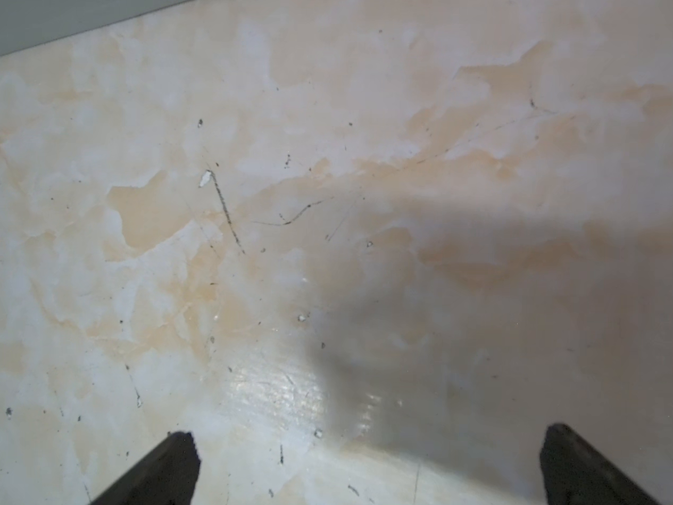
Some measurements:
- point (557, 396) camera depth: 108 mm
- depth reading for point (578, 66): 104 mm
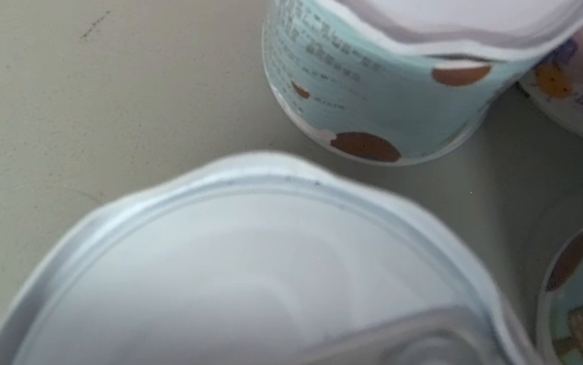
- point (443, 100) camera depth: 106 mm
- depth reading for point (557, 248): 145 mm
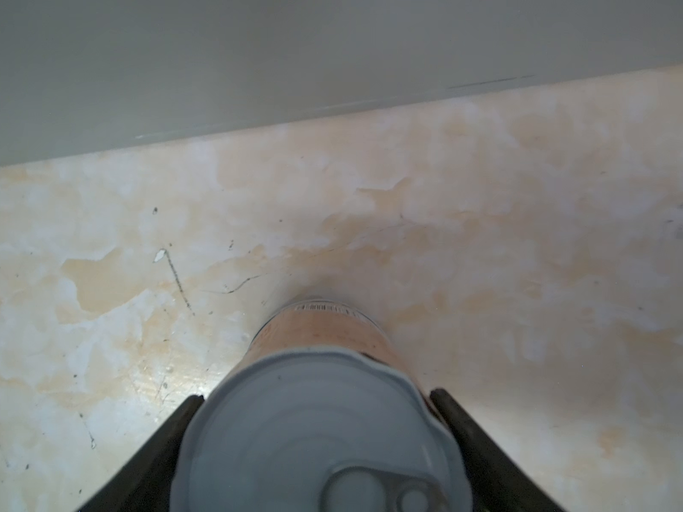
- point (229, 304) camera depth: 139 mm
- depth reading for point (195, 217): 137 mm
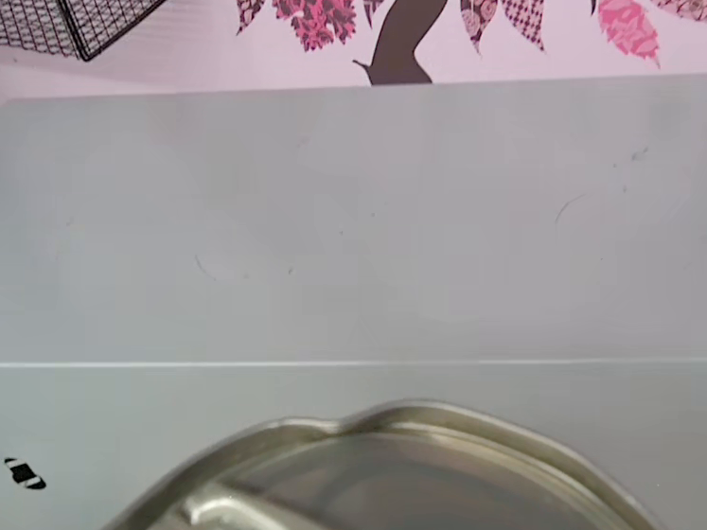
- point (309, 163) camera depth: 337 mm
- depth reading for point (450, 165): 325 mm
